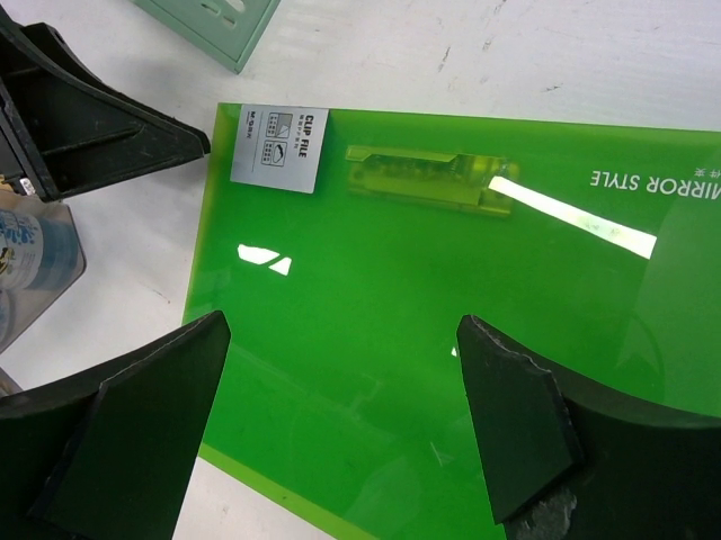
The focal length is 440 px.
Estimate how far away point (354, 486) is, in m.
0.26
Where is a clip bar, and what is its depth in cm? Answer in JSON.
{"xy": [423, 178], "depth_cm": 25.1}
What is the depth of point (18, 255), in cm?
34.6
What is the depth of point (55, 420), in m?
0.07
